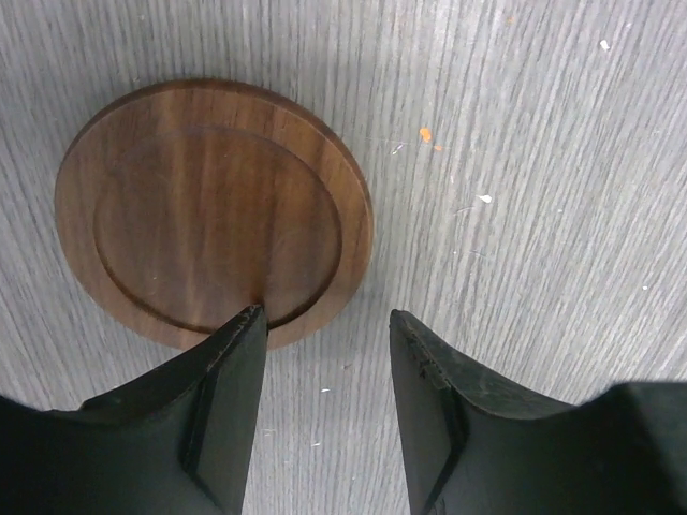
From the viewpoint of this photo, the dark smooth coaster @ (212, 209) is 12.8 cm away.
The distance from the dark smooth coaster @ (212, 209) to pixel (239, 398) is 5.3 cm.
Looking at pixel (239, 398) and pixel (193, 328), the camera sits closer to pixel (239, 398).
